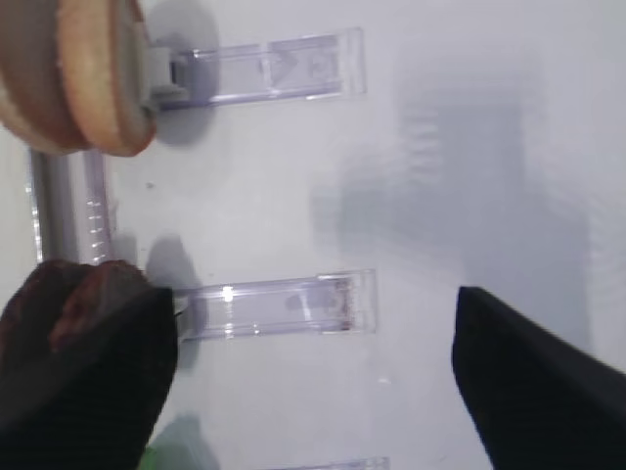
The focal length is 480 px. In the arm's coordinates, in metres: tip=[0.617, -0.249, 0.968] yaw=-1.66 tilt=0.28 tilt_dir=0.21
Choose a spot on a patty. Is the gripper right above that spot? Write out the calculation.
Patty: at (69, 305)
Going straight down, the gripper lands at: (336, 229)
Error right in the image ≈ -0.124 m
Error up in the image ≈ -0.028 m
Image right, in the arm's axes = (cos(yaw), sin(yaw)) = (cos(-1.66), sin(-1.66)) = (-0.089, -0.996)
Image up, in the arm's axes = (-sin(yaw), cos(yaw)) = (0.996, -0.089)
Move = error right × image right + error up × image up = -0.124 × (-0.089, -0.996) + (-0.028) × (0.996, -0.089) = (-0.017, 0.126) m
New position = tip + move = (0.617, -0.249) + (-0.017, 0.126) = (0.600, -0.123) m
Length of the move = √((-0.017)² + 0.126²) = 0.127 m
Lined up (within 0.02 m)? 0.127 ≥ 0.02, so no
